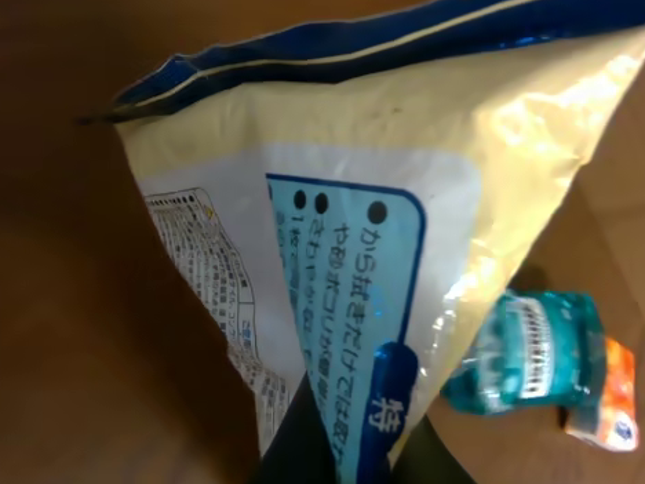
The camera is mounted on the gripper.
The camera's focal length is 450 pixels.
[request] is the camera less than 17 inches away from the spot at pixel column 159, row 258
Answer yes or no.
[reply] yes
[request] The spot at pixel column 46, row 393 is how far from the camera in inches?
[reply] That's 6.3 inches.
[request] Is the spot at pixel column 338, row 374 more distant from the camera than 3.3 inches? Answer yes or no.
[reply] no
